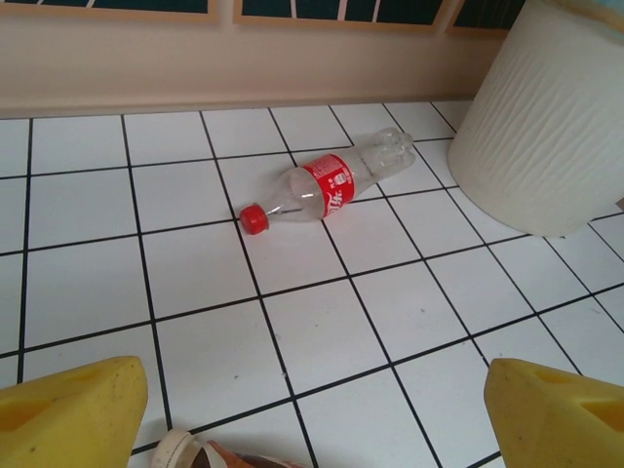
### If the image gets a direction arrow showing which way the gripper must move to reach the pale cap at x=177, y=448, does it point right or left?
left

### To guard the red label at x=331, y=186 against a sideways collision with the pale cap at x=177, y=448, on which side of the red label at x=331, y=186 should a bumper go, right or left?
left

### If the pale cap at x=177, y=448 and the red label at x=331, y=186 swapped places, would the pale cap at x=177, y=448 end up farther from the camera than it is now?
yes

